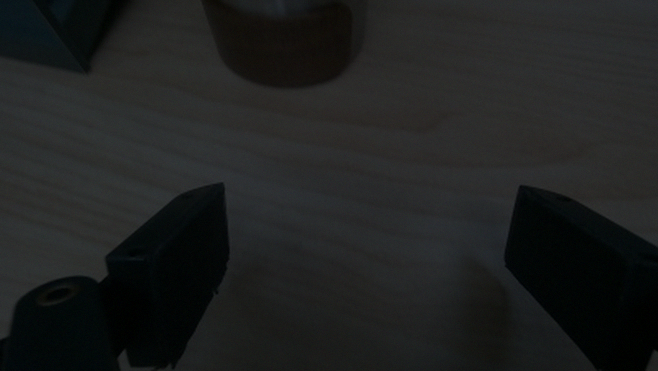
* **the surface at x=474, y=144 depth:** 0.13 m.
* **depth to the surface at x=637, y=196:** 0.12 m.
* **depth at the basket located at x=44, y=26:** 0.14 m.
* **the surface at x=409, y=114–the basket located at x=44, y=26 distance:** 0.15 m.
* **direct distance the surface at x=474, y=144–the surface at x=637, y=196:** 0.06 m.
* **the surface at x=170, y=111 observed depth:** 0.14 m.
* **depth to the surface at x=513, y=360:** 0.09 m.
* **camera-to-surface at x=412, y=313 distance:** 0.10 m.
